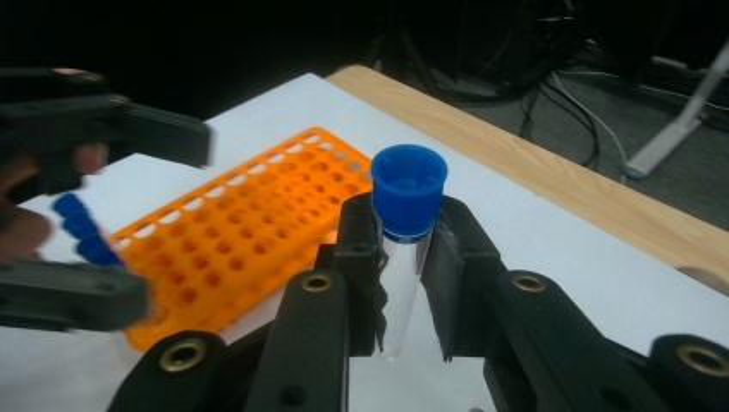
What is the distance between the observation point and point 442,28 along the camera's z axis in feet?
4.768

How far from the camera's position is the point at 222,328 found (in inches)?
11.49

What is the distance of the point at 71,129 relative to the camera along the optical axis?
0.155 meters

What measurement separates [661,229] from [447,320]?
39.3 cm

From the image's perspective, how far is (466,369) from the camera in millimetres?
267

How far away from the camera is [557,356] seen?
0.171 feet

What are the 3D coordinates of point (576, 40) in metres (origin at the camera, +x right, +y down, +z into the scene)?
(0.999, -0.774, 1.737)

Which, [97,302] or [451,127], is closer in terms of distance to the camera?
[97,302]

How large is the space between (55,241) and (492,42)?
1469 millimetres

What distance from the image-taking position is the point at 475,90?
159.6 cm

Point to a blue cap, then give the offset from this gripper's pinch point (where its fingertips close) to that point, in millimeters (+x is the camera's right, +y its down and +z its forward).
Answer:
[408,206], offset (-1, -6, -46)

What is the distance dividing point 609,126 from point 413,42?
33.09 inches

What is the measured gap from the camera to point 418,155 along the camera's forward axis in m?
0.069

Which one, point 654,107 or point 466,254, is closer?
point 466,254

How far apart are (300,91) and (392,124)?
0.547 ft

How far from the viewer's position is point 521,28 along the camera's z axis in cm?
136.8

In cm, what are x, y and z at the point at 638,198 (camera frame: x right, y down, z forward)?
(29.1, -0.7, 39.2)

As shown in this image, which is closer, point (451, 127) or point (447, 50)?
point (451, 127)
